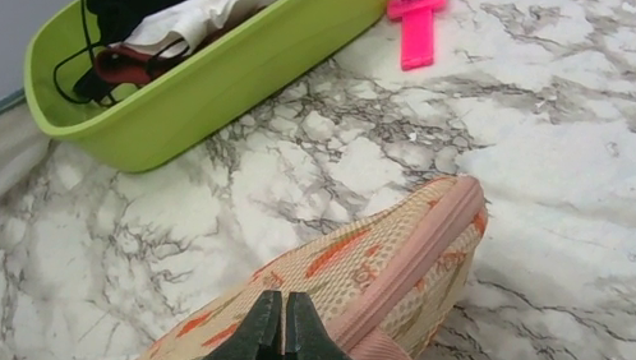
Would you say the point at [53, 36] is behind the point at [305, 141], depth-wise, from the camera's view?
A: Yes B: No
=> A
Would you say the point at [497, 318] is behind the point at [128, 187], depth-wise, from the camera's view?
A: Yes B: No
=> B
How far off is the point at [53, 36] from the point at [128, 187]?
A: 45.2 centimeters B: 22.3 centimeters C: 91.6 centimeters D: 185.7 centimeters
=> B
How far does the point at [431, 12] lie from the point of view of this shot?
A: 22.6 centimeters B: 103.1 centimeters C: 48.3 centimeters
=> C
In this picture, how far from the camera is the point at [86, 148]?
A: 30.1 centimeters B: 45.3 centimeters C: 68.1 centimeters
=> B
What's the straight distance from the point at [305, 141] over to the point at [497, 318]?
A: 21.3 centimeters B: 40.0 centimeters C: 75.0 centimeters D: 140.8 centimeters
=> A
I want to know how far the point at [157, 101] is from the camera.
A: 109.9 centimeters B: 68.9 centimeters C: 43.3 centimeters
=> C
